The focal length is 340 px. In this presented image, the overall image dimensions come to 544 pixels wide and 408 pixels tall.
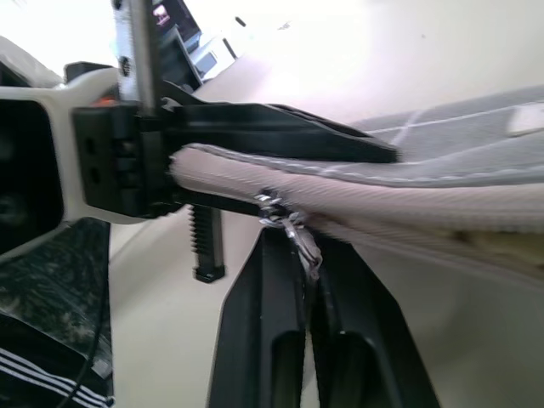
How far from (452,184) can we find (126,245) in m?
0.322

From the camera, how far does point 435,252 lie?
67mm

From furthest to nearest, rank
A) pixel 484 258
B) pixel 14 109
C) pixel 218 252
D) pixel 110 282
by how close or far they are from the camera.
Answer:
pixel 110 282
pixel 218 252
pixel 14 109
pixel 484 258

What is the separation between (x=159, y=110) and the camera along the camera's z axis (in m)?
0.104

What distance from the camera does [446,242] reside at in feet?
0.213

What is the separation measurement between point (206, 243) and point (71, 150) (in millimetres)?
61

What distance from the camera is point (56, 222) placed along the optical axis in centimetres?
10.6

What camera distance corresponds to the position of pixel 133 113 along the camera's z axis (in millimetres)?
101

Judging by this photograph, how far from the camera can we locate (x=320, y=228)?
75 millimetres

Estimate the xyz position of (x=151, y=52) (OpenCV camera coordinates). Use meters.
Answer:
(-0.036, -0.046, 0.102)

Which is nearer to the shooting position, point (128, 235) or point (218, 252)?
point (218, 252)

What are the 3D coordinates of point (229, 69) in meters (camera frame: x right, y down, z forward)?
(-0.063, -0.219, 0.545)

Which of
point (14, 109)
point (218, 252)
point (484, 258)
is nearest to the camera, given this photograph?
point (484, 258)

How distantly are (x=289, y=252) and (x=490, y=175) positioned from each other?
4.1cm

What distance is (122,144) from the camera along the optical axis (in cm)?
10.4

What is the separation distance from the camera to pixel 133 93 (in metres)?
0.104

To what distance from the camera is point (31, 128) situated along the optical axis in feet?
0.322

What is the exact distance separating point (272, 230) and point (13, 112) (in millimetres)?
82

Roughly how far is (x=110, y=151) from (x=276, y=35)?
45.6 cm

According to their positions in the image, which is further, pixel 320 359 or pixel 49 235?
pixel 49 235

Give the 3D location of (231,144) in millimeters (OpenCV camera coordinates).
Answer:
(-11, -17, 100)

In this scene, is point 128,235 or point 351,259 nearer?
point 351,259

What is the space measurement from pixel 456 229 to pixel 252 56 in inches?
19.59
